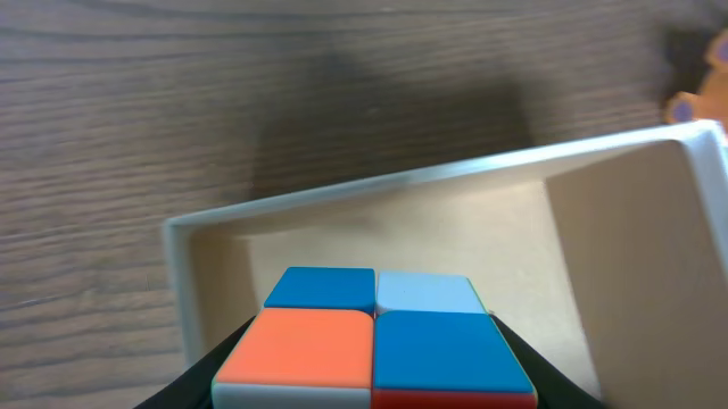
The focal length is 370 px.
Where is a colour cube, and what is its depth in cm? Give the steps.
Location: (324, 358)
Edges: (242, 337), (502, 337)
Apparent size = 502 - 242 = 260 px
Physical size ~ 4.9 cm
Depth = focal length * physical size / apparent size = 370 * 4.9 / 260 = 7.0 cm
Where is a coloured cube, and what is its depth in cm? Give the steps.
Location: (411, 291)
Edges: (377, 292), (476, 292)
Apparent size = 476 - 377 = 99 px
Physical size ~ 2.4 cm
Depth = focal length * physical size / apparent size = 370 * 2.4 / 99 = 9.0 cm
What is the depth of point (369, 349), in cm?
6.8
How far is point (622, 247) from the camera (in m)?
0.166
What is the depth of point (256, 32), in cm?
22.1
